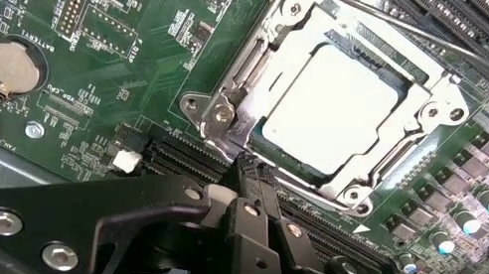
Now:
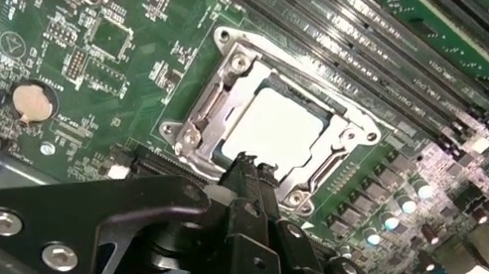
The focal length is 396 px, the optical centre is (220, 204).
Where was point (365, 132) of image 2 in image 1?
[449, 108]
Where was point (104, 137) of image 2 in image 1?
[108, 115]
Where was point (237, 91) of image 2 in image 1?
[286, 51]
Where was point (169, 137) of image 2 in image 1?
[192, 115]
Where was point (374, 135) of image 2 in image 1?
[459, 112]
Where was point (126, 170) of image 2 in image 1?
[136, 158]
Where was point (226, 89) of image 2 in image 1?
[271, 48]
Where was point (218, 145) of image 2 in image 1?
[257, 124]
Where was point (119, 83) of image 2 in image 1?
[128, 41]
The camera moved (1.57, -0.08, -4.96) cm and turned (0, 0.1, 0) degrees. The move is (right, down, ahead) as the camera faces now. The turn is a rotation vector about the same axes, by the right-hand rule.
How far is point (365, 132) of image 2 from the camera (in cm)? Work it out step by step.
In image 1: (449, 108)
Lens distortion: small
Without the rotation = (449, 108) rotated by (0, -0.1, 0) degrees = (448, 108)
Parallax in x = 448 - 365 = 83 px
Pixels from centre = 448 - 220 = 228 px
Depth = (focal length * move right - pixels from centre * move ahead) / parallax = (396 * 1.57 - 228 * (-4.96)) / 83 = (621.72 - (-1130.88)) / 83 = 1752.6 / 83 = 21.1 cm
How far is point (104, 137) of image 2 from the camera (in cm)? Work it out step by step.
In image 1: (108, 115)
Lens distortion: small
Without the rotation = (108, 115) rotated by (0, -0.1, 0) degrees = (107, 115)
Parallax in y = 115 - 137 = -22 px
Pixels from centre = 115 - 204 = -89 px
Depth = (focal length * move down - pixels from centre * move ahead) / parallax = (396 * (-0.08) - (-89) * (-4.96)) / (-22) = (-31.68 - 441.44) / (-22) = -473.12 / (-22) = 21.5 cm
